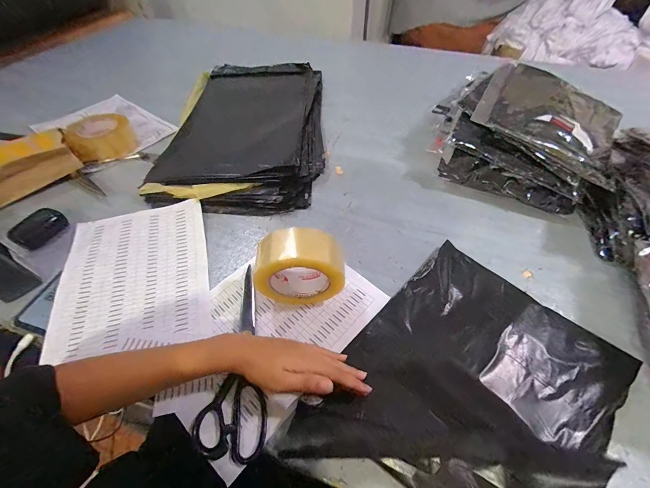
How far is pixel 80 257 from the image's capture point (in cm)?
46.6

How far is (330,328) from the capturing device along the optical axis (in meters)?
0.410

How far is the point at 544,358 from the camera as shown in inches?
14.22

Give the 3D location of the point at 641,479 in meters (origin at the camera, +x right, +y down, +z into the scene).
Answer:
(0.327, 0.244, 0.303)

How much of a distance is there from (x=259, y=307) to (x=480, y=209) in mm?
431

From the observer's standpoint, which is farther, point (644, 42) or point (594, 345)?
point (644, 42)

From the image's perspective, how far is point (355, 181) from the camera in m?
0.606

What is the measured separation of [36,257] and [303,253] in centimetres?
52.4

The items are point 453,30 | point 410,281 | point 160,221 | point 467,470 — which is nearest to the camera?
point 467,470

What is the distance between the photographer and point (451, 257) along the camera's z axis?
0.460 meters

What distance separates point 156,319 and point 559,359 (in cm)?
53.7

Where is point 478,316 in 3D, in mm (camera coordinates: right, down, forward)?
(210, 99, 400)

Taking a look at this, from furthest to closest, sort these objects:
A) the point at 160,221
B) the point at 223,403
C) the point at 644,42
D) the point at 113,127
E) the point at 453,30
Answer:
the point at 453,30 > the point at 644,42 > the point at 113,127 > the point at 160,221 > the point at 223,403

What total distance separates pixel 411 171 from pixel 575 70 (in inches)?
53.48

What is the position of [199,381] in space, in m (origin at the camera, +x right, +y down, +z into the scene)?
(-0.156, 0.171, 0.365)

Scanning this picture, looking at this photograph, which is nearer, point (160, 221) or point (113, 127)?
point (160, 221)

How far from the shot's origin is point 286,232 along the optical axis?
0.366 m

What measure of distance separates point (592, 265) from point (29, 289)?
0.895 metres

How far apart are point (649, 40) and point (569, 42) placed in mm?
318

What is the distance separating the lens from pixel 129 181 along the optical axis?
0.727m

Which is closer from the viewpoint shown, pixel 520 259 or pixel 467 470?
pixel 467 470

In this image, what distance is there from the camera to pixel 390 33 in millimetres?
1810

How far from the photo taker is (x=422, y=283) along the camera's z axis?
44.1 centimetres
